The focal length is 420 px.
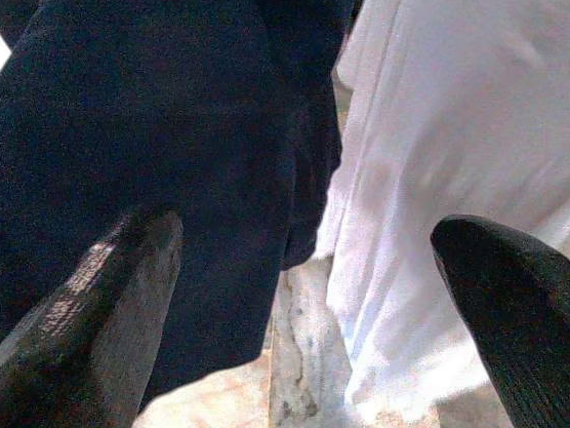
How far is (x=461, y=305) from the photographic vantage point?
0.303 feet

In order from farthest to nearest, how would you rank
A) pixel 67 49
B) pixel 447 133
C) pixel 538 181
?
1. pixel 447 133
2. pixel 538 181
3. pixel 67 49

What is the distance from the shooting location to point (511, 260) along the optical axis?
0.07 m

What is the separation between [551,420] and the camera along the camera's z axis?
0.214 ft

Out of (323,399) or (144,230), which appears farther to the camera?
(323,399)

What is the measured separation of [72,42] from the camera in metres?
0.11

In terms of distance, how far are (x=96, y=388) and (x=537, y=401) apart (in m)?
0.07

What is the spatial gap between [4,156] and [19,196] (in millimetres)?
11

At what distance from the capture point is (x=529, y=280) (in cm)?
7.0

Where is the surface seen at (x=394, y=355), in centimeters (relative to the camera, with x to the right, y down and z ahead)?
(16.1, 20.9, 61.7)

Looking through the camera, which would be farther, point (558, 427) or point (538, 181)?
point (538, 181)

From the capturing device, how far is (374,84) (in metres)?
0.47

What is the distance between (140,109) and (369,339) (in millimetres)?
625

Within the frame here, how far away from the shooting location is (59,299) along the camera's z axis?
6.4 cm

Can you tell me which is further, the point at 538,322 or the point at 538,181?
the point at 538,181

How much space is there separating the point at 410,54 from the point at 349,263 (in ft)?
1.15

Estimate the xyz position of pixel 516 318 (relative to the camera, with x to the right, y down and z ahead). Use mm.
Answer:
(41, 19, 74)

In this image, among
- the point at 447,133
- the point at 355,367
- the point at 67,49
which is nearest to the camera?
the point at 67,49

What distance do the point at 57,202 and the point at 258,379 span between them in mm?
750

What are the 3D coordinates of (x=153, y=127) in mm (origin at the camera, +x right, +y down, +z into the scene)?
(-41, -27, 129)

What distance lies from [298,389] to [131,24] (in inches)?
30.32

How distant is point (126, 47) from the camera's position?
123 millimetres

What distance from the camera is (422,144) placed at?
436mm
